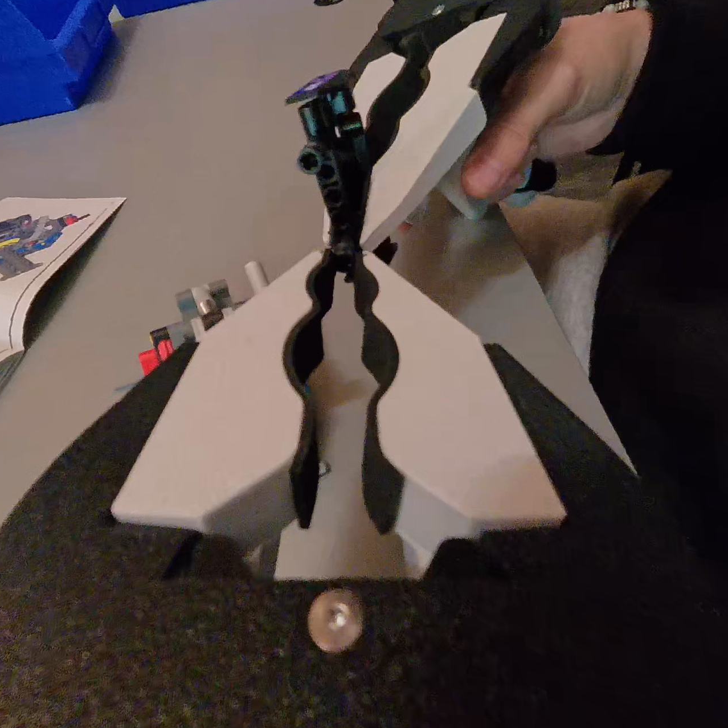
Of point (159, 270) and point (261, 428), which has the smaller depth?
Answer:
Point (261, 428)
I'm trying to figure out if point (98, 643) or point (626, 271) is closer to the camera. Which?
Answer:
Point (98, 643)
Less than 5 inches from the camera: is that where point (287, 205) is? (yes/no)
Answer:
No
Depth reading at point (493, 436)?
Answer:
3.1 inches
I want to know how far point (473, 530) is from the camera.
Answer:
2.7 inches
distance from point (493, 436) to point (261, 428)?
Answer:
1.5 inches
